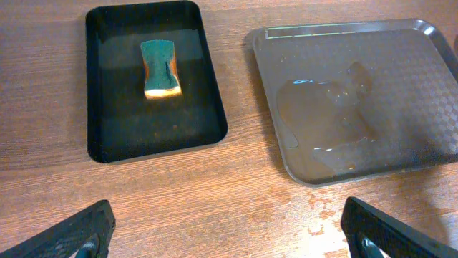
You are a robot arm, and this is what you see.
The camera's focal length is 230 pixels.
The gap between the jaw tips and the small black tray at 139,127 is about thirty centimetres.
